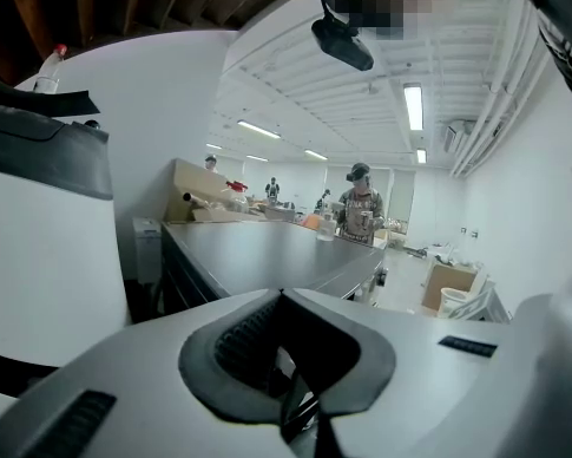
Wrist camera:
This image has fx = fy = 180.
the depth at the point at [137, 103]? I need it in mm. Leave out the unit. 814
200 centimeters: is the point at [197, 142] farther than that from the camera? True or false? false
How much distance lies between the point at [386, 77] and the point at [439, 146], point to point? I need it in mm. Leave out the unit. 2863
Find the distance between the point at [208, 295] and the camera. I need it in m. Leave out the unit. 0.259
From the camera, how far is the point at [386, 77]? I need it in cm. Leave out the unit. 132.0
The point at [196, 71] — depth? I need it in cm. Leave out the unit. 102.6
